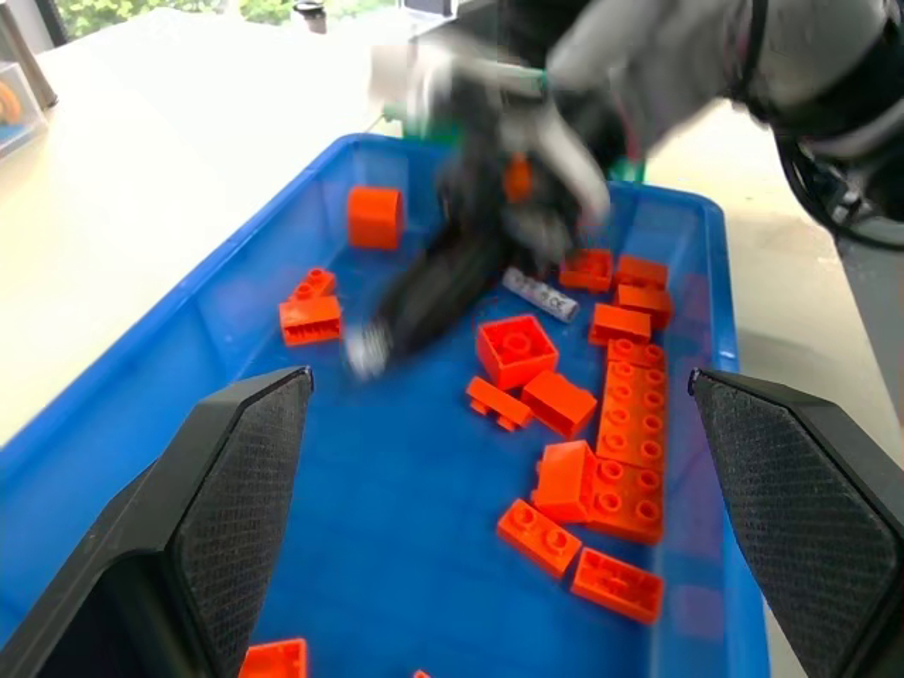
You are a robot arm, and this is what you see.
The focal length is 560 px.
Check the length of the orange brick located at (526, 528).
Options: 3.0 cm | 1.5 cm
Answer: 3.0 cm
Does the orange brick located at (526, 528) surpass 2.8 cm in width?
Options: Yes | No
Answer: No
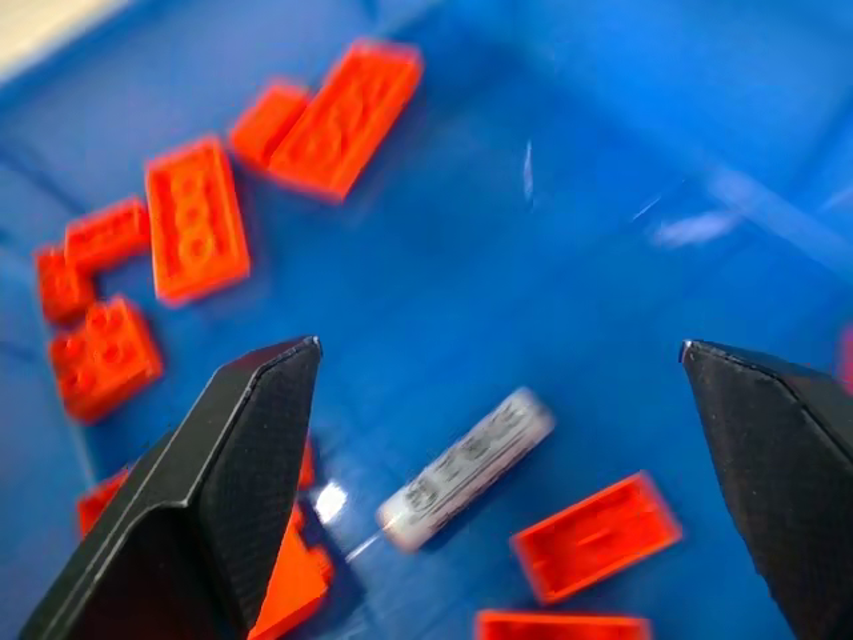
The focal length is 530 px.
Check the length of the battery.
Options: 2.7 cm | 5.2 cm | 19.7 cm | 10.2 cm
Answer: 5.2 cm
